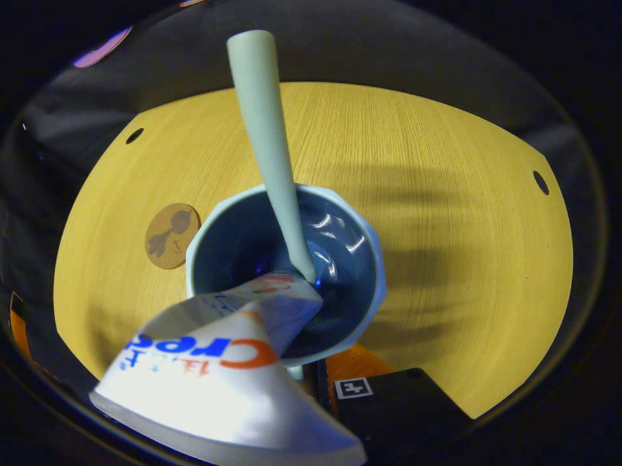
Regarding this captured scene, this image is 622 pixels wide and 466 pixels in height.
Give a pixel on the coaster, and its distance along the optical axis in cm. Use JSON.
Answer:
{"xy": [172, 235], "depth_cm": 19.5}

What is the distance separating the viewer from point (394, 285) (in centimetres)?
17.0

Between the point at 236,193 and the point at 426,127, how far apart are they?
0.932 ft

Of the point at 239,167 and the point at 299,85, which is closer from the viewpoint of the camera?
the point at 239,167

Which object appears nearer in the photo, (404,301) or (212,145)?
(404,301)

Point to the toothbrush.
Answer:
(267, 129)

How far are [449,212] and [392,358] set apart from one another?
0.577 feet

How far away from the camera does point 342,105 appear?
0.832 feet

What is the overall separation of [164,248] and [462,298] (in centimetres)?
32.4

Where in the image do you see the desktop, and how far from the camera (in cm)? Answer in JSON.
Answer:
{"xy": [429, 194], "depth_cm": 19.7}

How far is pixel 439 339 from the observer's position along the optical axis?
0.482 feet

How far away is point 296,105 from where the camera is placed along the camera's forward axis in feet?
0.848

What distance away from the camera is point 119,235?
202 millimetres

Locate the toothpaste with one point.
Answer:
(221,362)

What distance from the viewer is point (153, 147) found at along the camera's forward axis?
10.21 inches

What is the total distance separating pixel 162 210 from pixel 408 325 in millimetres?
303

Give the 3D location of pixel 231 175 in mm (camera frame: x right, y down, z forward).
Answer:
(-90, -76, 219)

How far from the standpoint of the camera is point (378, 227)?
0.618ft

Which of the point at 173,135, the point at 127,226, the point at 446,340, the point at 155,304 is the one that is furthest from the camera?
the point at 173,135

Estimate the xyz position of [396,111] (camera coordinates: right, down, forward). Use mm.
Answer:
(135, -210, 247)

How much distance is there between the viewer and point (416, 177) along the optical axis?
0.673 feet

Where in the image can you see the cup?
(332,259)
